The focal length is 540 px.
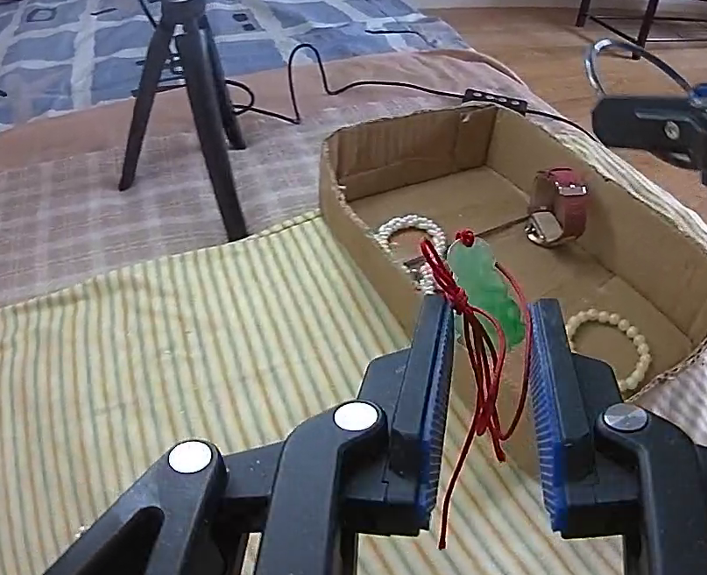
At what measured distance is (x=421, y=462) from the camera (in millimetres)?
76

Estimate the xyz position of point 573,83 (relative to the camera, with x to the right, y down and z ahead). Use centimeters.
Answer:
(61.7, -57.4, 136.2)

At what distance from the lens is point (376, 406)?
8.5 centimetres

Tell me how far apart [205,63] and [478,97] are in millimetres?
313

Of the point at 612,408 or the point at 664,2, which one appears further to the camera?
the point at 664,2

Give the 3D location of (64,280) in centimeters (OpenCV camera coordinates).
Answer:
(-20.7, 0.6, 34.6)

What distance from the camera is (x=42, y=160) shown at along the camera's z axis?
43.8 cm

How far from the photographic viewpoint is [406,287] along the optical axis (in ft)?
0.925

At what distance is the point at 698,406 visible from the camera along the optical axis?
0.280 m

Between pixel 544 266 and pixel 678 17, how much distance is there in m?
2.397

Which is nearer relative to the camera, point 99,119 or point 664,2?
point 99,119

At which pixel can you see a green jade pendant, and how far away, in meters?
(484, 286), 0.126 meters

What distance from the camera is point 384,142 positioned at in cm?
39.4

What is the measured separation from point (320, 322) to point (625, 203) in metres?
0.220

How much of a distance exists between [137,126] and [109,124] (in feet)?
0.411

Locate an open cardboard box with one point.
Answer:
[361, 229]

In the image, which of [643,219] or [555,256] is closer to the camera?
[643,219]

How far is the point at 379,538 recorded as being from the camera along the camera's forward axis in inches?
9.54

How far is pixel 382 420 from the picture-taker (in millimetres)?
82
